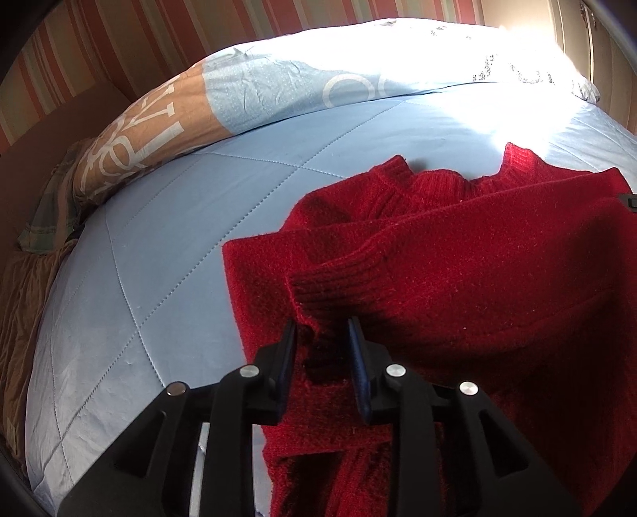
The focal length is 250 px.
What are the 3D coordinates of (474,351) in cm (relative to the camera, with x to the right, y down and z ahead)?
(7.4, 4.3, 9.4)

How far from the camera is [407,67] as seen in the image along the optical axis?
318 mm

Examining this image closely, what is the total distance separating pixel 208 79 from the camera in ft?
1.123

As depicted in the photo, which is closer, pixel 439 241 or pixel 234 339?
pixel 439 241

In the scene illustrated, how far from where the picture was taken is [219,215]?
252 millimetres

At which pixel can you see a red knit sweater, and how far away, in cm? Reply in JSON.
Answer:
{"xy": [478, 278], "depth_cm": 10.9}

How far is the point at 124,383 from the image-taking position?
151mm

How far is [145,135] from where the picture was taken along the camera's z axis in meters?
0.366

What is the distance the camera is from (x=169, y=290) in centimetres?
20.5

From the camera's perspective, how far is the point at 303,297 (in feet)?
0.415

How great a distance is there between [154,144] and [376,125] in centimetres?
43.2

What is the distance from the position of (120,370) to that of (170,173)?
1.256 ft

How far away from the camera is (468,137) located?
9.08 inches

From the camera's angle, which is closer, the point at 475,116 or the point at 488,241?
the point at 488,241

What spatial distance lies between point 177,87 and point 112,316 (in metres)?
0.457

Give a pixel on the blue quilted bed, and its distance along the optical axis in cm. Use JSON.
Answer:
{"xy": [159, 239], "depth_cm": 26.5}

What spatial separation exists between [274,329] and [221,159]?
0.330 m

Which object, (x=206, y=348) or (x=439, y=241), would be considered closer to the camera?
(x=439, y=241)

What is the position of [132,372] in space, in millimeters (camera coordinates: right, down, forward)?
(-168, 101, 157)
